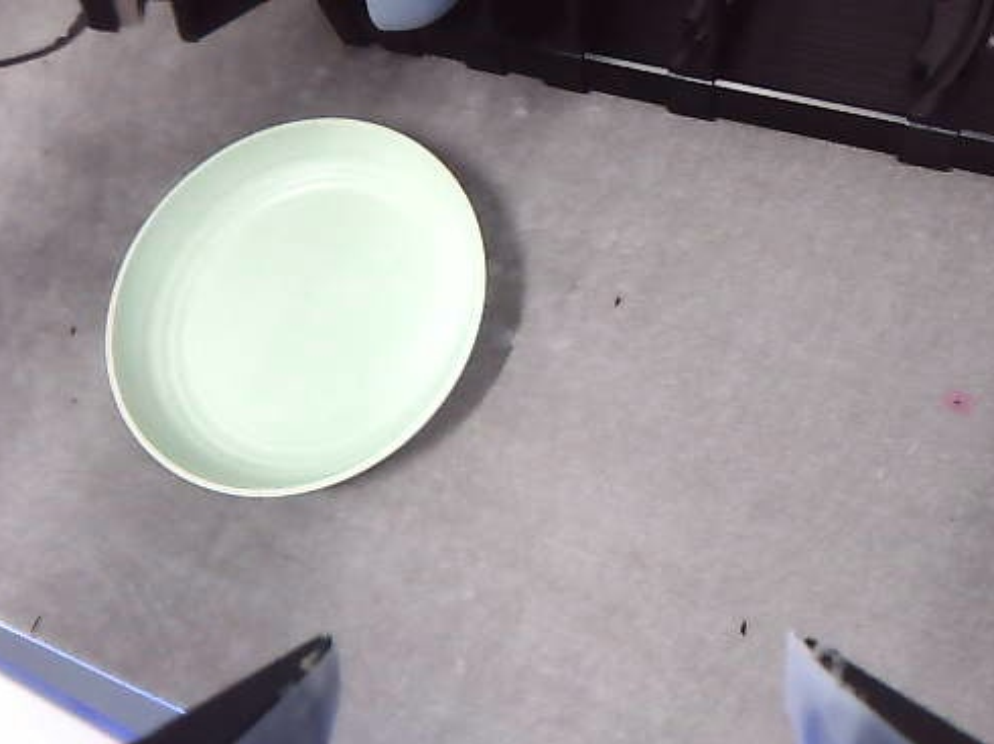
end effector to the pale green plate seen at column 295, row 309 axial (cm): 35.7
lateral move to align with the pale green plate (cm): left 14.6
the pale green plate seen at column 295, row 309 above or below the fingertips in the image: above
